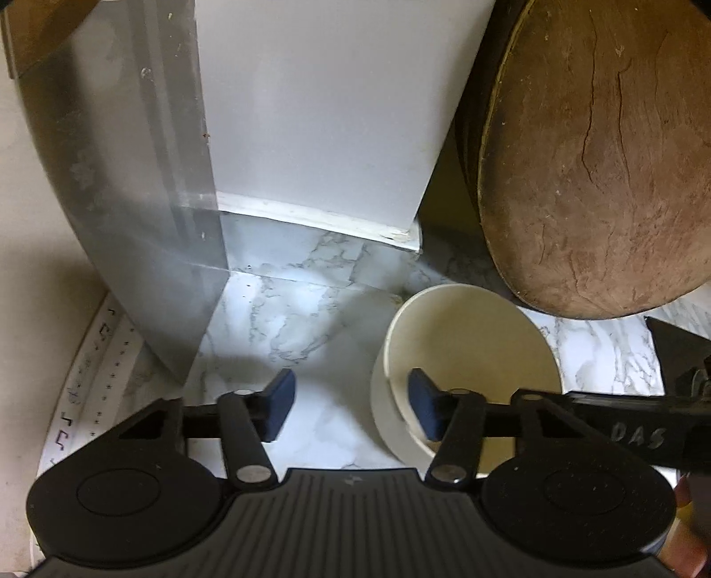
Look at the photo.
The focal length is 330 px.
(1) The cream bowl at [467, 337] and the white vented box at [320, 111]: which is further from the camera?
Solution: The cream bowl
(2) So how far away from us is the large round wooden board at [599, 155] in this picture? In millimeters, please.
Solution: ~129 millimeters
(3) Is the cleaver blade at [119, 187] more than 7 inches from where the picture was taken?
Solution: Nope
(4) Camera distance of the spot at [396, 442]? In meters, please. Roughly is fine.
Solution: ~0.16 meters
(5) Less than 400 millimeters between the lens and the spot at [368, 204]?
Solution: Yep
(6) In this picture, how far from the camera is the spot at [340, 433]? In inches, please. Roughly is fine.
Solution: ~7 inches
